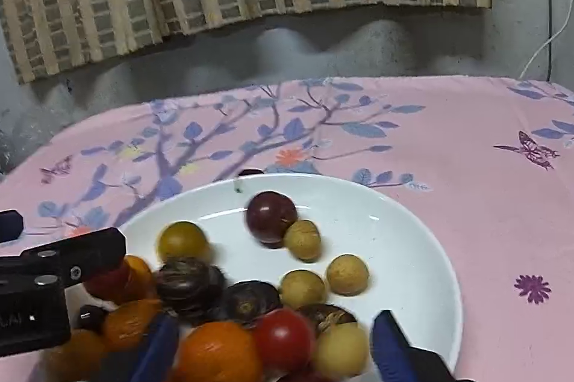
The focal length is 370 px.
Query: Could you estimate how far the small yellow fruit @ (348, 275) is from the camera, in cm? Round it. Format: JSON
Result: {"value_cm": 21}
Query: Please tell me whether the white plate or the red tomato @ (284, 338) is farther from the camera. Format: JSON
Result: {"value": "white plate"}
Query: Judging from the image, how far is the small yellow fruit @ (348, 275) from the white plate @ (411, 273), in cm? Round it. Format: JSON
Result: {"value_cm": 4}
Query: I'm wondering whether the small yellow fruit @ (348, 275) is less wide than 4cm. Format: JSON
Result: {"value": true}
